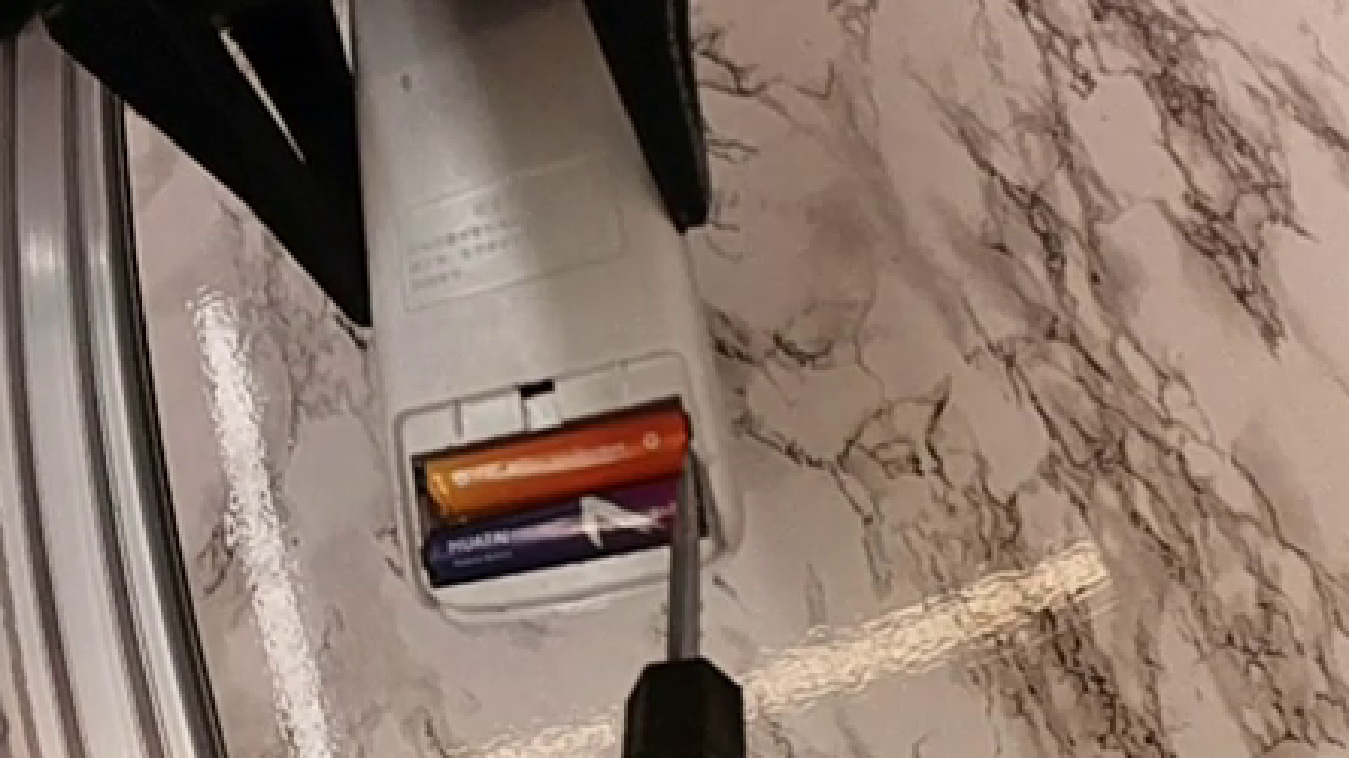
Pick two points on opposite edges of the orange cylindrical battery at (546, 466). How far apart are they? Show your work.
Physical size ≈ 4.2 cm
Edge pixels: (429, 493), (687, 436)
Apparent size = √((687 - 429)² + (493 - 436)²) = 264 px
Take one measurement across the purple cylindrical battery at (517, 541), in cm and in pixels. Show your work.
Physical size ≈ 4.0 cm
Edge pixels: (425, 561), (674, 509)
Apparent size = √((674 - 425)² + (561 - 509)²) = 254 px
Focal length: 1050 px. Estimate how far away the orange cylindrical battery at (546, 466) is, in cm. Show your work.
Distance = focal length · physical size / apparent size = 1050 · 4.2 / 264 = 16.7 cm
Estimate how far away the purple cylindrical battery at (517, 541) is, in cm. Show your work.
Distance = focal length · physical size / apparent size = 1050 · 4.0 / 254 = 16.5 cm
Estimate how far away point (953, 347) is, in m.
0.336
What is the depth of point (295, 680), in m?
0.296
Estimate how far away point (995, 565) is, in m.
0.311
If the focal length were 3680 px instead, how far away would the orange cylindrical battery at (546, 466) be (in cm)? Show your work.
Distance = focal length · physical size / apparent size = 3680 · 4.2 / 264 = 58.5 cm
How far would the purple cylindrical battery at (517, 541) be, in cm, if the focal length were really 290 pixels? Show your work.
Distance = focal length · physical size / apparent size = 290 · 4.0 / 254 = 4.6 cm
